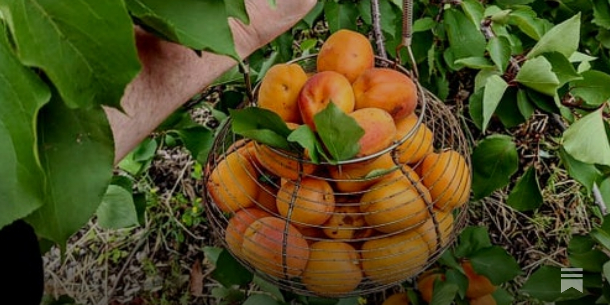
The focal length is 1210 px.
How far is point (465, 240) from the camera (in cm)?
123.2
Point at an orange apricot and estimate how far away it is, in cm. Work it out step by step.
Location: (386, 91)
Edges: (353, 83), (416, 100)
Span in pixels = √((416 − 353)² + (100 − 83)²) = 65 px
Actual span ≈ 4.9 cm
Distance = focal length × actual span / span in pixels = 1210 × 4.9 / 65 = 91.2 cm
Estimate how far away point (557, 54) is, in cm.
99.5
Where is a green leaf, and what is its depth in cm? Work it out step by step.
Location: (72, 167)
Edges: (62, 245), (79, 109)
Span in pixels = √((79 − 62)² + (245 − 109)²) = 137 px
Actual span ≈ 7.3 cm
Distance = focal length × actual span / span in pixels = 1210 × 7.3 / 137 = 64.5 cm
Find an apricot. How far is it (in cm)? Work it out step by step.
Location: (361, 173)
Edges: (334, 181), (395, 164)
Span in pixels = √((395 − 334)² + (181 − 164)²) = 63 px
Actual span ≈ 4.7 cm
Distance = focal length × actual span / span in pixels = 1210 × 4.7 / 63 = 90.3 cm
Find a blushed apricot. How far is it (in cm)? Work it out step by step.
Location: (275, 248)
Edges: (246, 230), (305, 265)
Span in pixels = √((305 − 246)² + (265 − 230)²) = 69 px
Actual span ≈ 5.3 cm
Distance = focal length × actual span / span in pixels = 1210 × 5.3 / 69 = 92.9 cm
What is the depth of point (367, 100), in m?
0.897
